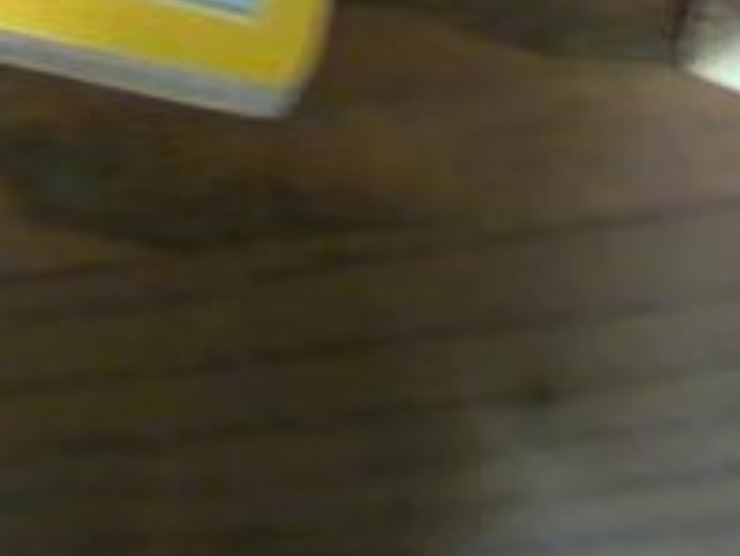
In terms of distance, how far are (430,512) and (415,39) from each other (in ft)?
0.145

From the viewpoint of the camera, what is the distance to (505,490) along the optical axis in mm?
117

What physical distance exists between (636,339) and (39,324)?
0.184 feet

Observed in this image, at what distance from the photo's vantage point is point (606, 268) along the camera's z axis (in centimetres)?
11.7

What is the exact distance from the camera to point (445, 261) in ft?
0.379

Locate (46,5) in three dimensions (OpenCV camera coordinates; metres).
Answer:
(-0.022, -0.018, 0.082)

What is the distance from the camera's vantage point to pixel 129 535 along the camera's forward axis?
0.114 meters

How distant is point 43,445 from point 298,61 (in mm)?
49

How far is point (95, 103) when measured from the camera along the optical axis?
0.111 meters

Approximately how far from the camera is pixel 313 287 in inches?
4.50

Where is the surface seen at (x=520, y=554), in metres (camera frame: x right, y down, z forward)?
(0.014, 0.027, 0.118)

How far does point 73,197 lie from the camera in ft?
0.366

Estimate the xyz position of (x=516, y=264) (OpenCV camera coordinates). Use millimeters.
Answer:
(13, -1, 116)

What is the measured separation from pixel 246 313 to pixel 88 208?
0.057 ft

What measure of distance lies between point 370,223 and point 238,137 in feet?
0.048

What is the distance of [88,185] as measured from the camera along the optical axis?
11.2 centimetres

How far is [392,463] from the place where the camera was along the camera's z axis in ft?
0.380

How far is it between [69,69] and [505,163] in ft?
0.133
